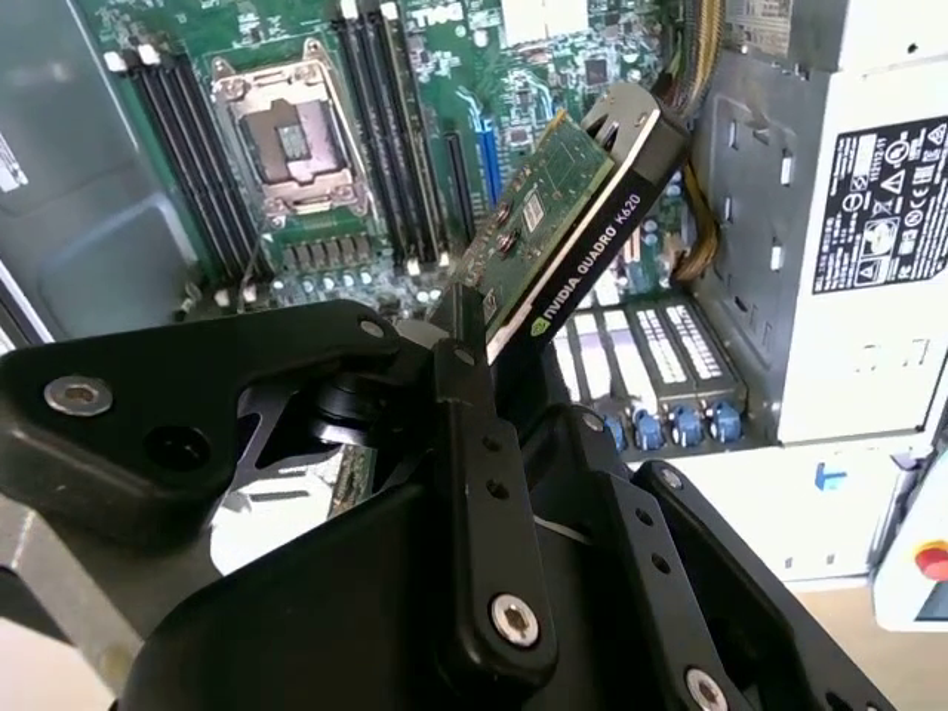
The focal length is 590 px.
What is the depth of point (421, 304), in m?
0.410
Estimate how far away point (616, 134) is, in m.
0.128
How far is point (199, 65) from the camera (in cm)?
33.1
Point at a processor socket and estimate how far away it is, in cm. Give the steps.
Pixel: (291, 132)
Opposite edges: (269, 66), (311, 213)
Apparent span = √((311 − 269)² + (213 − 66)²) = 153 px
Physical span ≈ 8.6 cm
Distance from the camera = focal length × physical span / apparent span = 590 × 8.6 / 153 = 33.2 cm
